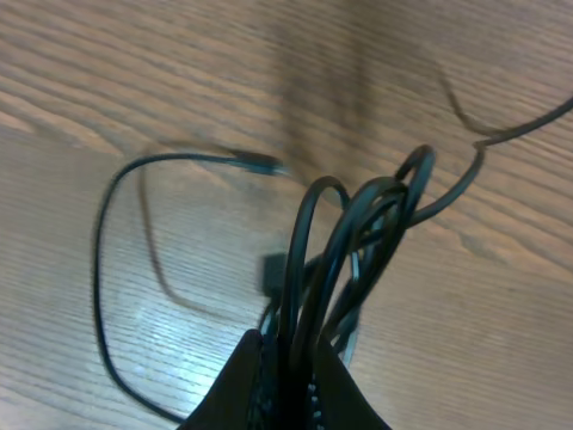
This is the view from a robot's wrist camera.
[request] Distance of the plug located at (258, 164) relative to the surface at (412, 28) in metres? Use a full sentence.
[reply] Going straight from the surface at (412, 28) to the plug located at (258, 164) covers 0.143 m.
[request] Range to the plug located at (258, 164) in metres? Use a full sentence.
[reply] The z-distance from the camera to the plug located at (258, 164) is 0.265 m.
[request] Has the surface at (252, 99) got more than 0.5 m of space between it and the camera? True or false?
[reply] false
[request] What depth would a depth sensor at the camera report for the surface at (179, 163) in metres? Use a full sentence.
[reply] The surface at (179, 163) appears at a camera distance of 0.261 m.
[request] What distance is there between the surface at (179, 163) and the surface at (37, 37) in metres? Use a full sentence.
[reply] The estimated distance from the surface at (37, 37) to the surface at (179, 163) is 0.123 m.
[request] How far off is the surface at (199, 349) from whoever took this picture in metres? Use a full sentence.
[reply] From the viewpoint of this photo, the surface at (199, 349) is 0.267 m away.
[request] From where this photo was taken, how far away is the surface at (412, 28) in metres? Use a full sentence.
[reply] The distance from the camera to the surface at (412, 28) is 0.268 m.
